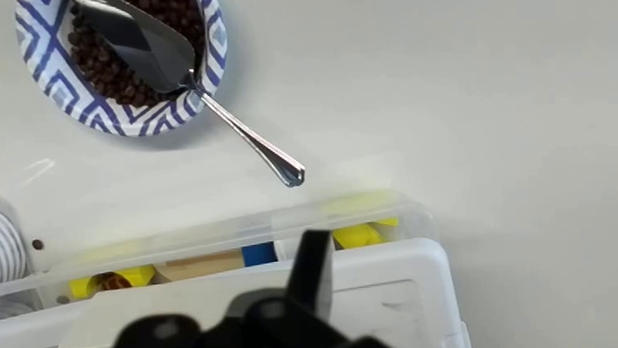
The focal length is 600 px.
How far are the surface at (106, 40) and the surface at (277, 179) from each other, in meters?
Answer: About 0.169 meters, straight-line.
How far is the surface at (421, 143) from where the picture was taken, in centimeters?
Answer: 49.9 centimeters.
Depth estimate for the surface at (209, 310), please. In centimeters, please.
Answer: It's about 37.0 centimeters away.
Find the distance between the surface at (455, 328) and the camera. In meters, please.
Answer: I'd say 0.404 meters.
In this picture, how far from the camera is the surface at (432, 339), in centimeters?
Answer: 40.9 centimeters.
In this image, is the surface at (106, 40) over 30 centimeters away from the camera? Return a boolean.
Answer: true
